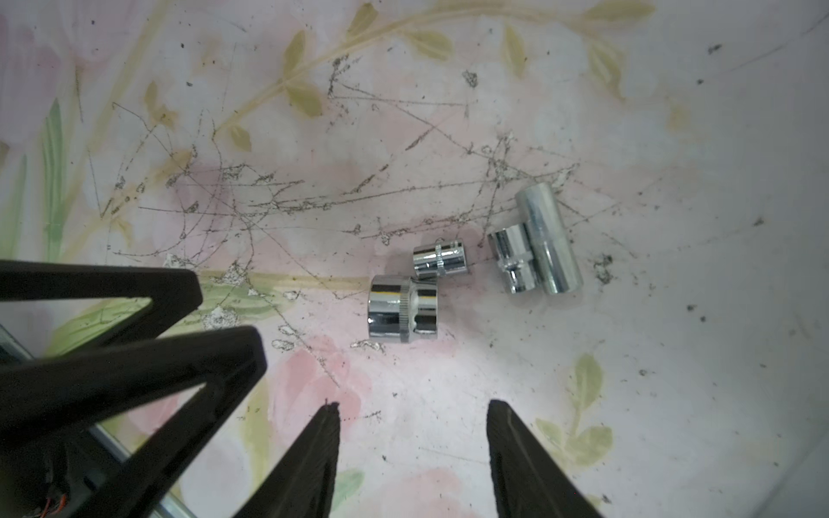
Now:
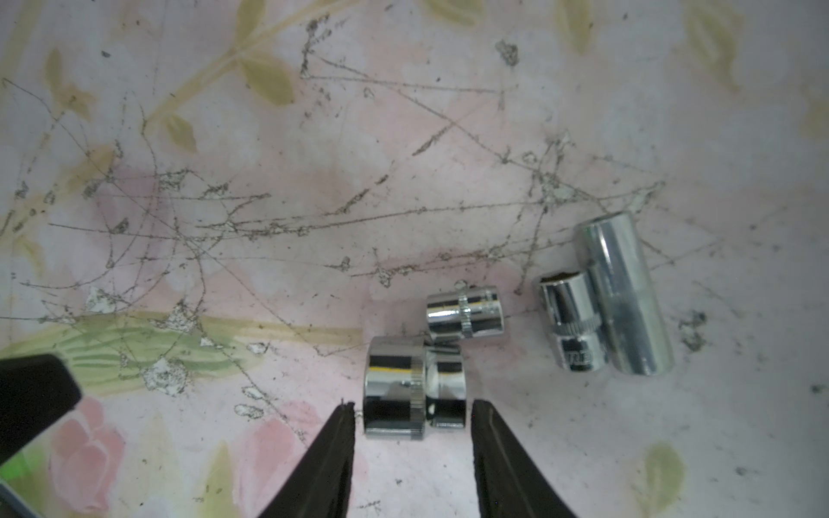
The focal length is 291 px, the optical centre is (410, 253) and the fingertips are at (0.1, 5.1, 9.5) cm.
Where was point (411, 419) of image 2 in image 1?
[400, 327]
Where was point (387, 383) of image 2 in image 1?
[382, 302]
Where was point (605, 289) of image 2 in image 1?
[535, 236]
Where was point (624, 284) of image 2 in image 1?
[544, 229]
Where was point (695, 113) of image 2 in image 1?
[597, 116]
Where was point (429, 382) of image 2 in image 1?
[412, 302]
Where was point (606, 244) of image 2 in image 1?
[532, 203]
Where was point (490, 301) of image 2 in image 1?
[456, 247]
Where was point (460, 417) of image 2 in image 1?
[433, 325]
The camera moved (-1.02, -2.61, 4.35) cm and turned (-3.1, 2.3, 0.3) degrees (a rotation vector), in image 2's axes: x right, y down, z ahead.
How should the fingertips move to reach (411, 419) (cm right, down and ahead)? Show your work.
Same point in image 1: (400, 327)
Lens distortion: small
Without the rotation = (400, 327) rotated by (3.1, -2.3, -0.3) degrees = (389, 311)
Parallax in y = 311 - 419 = -108 px
Pixels from centre = 311 - 253 = 58 px
Depth = (focal length · move down - pixels from centre · move ahead) / parallax = (291 · (-2.61) - 58 · 4.35) / (-108) = (-759.51 - 252.3) / (-108) = -1011.81 / (-108) = 9.4 cm
Right of the camera ≈ 0.0 cm
Down from the camera ≈ 5.0 cm
Offset = (right, down, depth) - fingertips = (0.0, 5.0, 9.4) - (0.1, 5.1, 9.5) = (-0.1, -0.1, -0.1) cm
Between the fingers? yes
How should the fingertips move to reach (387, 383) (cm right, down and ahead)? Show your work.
Same point in image 1: (382, 302)
Lens distortion: small
Without the rotation = (382, 302) rotated by (3.1, -2.3, -0.3) degrees = (371, 286)
Parallax in y = 286 - 383 = -97 px
Pixels from centre = 286 - 253 = 33 px
Depth = (focal length · move down - pixels from centre · move ahead) / parallax = (291 · (-2.61) - 33 · 4.35) / (-97) = (-759.51 - 143.55) / (-97) = -903.06 / (-97) = 9.3 cm
Right of the camera ≈ -0.7 cm
Down from the camera ≈ 3.9 cm
Offset = (right, down, depth) - fingertips = (-0.7, 3.9, 9.3) - (0.1, 5.1, 9.5) = (-0.8, -1.2, -0.2) cm
Between the fingers? maybe
